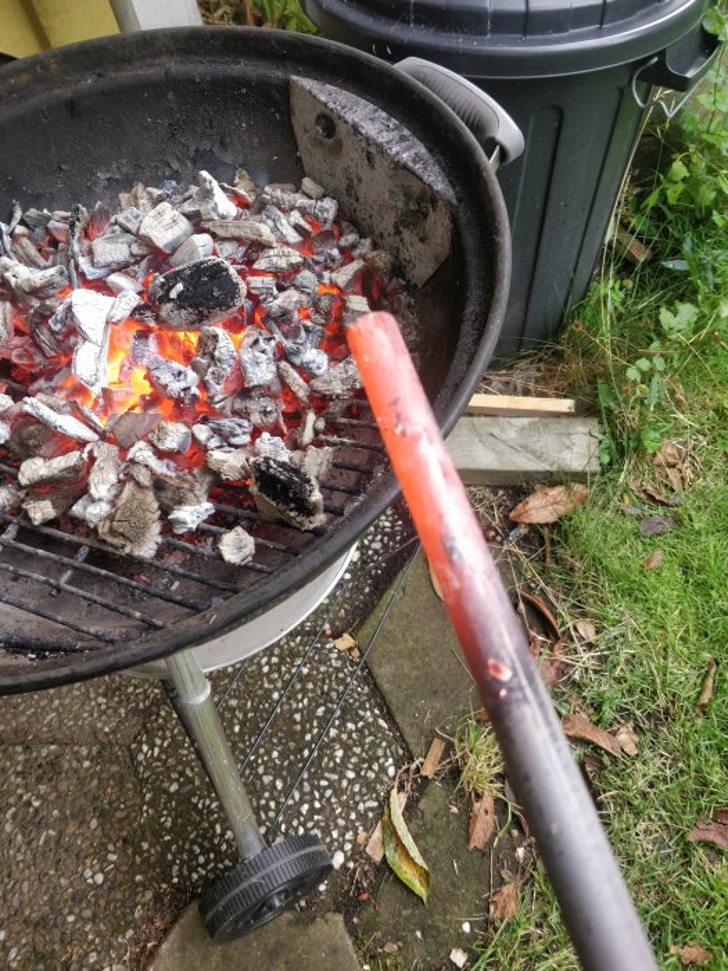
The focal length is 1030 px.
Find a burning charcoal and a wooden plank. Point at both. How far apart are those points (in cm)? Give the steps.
Burning charcoal: pixel (197, 293), depth ≈ 95.4 cm
Wooden plank: pixel (524, 450), depth ≈ 139.6 cm
Offset in the image plane ≈ 39.6 cm
Depth offset = 139.6 - 95.4 = 44.2 cm
Straight-line distance = √(offset in the image plane² + depth offset²) = √(39.6² + 44.2²) = 59.3 cm
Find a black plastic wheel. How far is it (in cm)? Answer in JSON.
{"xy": [264, 887], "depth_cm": 100.8}
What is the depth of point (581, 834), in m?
0.48
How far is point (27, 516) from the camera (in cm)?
87.4
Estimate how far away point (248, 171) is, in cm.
109.2
